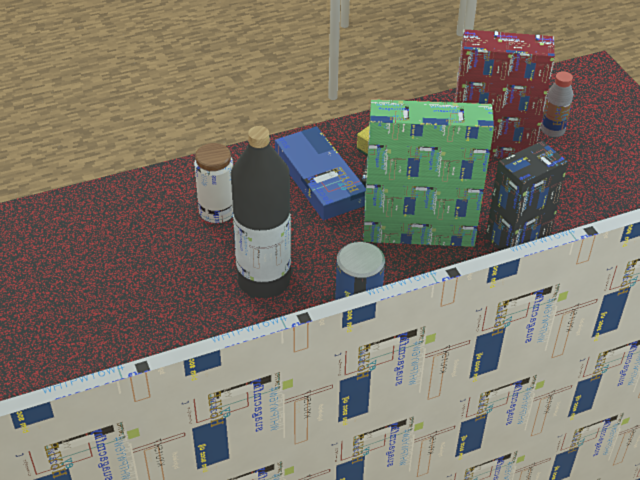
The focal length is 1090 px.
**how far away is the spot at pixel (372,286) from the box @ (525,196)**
About 0.29m apart.

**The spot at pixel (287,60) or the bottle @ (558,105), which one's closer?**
The bottle @ (558,105) is closer to the camera.

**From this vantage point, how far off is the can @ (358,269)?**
About 1.66m.

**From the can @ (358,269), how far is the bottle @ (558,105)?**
About 0.58m apart.

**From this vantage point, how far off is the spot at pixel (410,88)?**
3.35m from the camera.

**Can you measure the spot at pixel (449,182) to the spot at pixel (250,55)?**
Somewhere around 1.84m.

